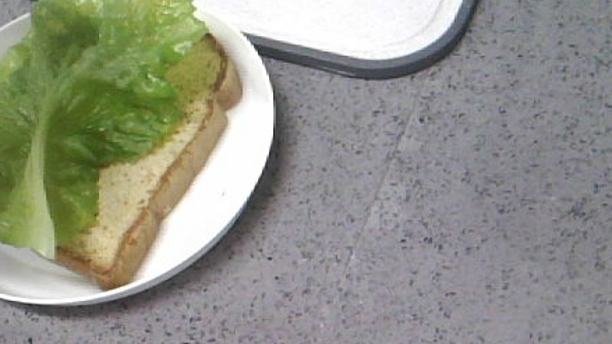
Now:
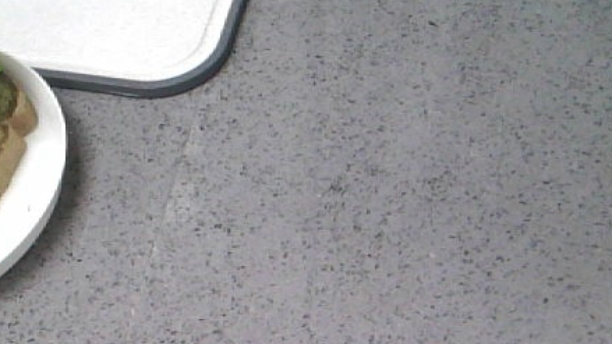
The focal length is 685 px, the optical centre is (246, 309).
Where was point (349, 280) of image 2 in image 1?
[581, 330]
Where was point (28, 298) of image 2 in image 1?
[213, 293]
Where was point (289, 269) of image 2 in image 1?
[508, 304]
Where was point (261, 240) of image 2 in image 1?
[478, 264]
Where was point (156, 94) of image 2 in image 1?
[374, 74]
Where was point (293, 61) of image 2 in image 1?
[540, 49]
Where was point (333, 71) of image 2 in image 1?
[590, 66]
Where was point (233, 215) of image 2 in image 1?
[447, 229]
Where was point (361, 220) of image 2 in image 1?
[606, 257]
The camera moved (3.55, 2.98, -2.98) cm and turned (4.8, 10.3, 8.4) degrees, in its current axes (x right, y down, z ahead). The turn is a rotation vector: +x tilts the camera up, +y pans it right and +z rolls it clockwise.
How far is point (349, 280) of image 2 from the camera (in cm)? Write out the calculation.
Match in image 1: (581, 330)
Lens distortion: small
With the camera's turn undone = (581, 330) rotated by (-4.8, -10.3, -8.4) degrees = (444, 347)
Disparity in x = 444 - 349 = 95 px
Pixels from centre = 444 - 246 = 198 px
Depth = (focal length × move right - pixels from centre × move ahead) / disparity = (685 × 3.55 - 198 × (-2.98)) / 95 = (2431.75 - (-590.04)) / 95 = 3021.79 / 95 = 31.8 cm
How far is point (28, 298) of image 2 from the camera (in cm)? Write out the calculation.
Match in image 1: (213, 293)
Lens distortion: small
With the camera's turn undone = (213, 293) rotated by (-4.8, -10.3, -8.4) degrees = (90, 365)
Disparity in y = 365 - 298 = 67 px
Pixels from centre = 365 - 309 = 56 px
Depth = (focal length × move down - pixels from centre × move ahead) / disparity = (685 × 2.98 - 56 × (-2.98)) / 67 = (2041.3 - (-166.88)) / 67 = 2208.18 / 67 = 33.0 cm
